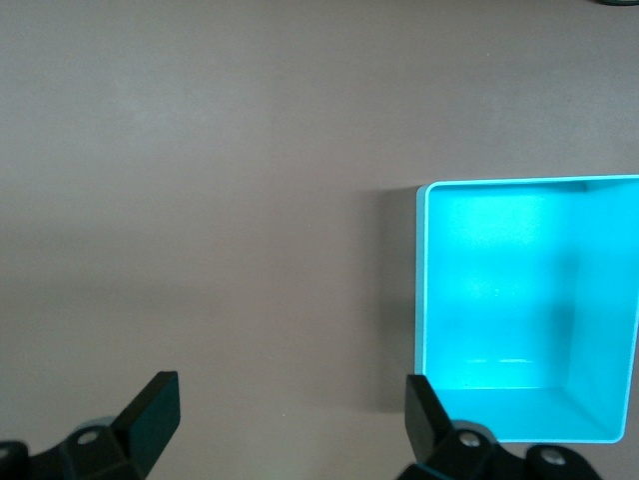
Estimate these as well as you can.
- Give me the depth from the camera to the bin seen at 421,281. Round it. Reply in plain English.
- From the viewpoint of this photo, the bin seen at 421,281 is 18 inches away.
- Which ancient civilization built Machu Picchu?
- The Inca
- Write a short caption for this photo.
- Gripper beside an empty container
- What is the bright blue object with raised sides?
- An open plastic bin
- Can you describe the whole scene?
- A bright blue, open bin sits empty on a plain grey surface at the right of the view. Two black gripper fingers reach in from the bottom edge, and a small part of a dark object shows in the top right corner.
